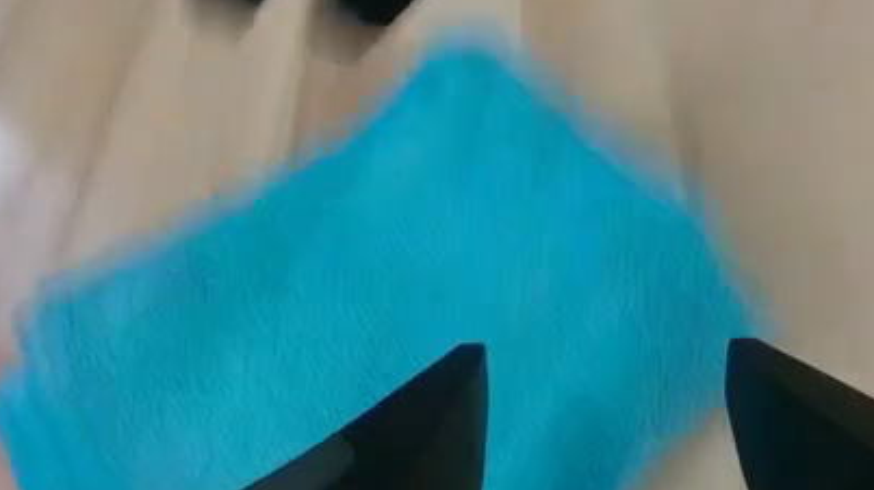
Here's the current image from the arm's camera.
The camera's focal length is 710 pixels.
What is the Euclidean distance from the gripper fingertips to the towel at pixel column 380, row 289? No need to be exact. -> ~9 cm
